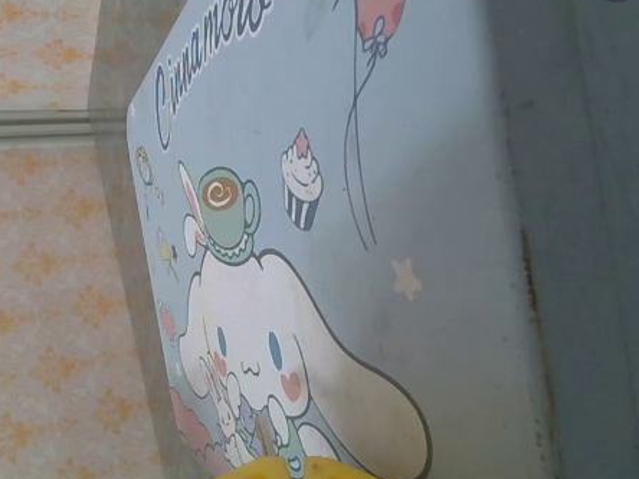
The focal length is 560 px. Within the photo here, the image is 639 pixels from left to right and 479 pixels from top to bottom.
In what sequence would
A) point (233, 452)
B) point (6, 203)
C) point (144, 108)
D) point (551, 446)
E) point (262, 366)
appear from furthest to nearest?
point (6, 203) > point (144, 108) > point (233, 452) > point (262, 366) > point (551, 446)

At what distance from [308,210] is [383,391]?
32 millimetres

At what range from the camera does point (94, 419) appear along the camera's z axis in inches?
27.51

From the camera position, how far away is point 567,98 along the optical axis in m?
0.07

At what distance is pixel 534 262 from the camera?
6.2 centimetres

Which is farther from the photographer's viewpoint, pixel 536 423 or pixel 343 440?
pixel 343 440

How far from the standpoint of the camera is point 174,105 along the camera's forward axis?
15.1 centimetres

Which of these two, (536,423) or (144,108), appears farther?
(144,108)

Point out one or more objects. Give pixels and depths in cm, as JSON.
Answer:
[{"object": "tin", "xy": [454, 193], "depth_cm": 6.7}]

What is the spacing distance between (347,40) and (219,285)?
76 millimetres

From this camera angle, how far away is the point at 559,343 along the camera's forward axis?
62 millimetres

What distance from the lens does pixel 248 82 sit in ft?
0.36

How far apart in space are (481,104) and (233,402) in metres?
0.11

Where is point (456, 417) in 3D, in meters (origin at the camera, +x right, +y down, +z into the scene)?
(0.017, 0.023, 0.071)

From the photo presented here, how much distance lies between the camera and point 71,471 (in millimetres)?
668

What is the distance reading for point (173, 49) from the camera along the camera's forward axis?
14.6 centimetres

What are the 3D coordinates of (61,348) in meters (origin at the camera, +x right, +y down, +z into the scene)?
(-0.335, 0.142, 0.709)

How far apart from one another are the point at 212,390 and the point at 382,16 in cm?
11.6
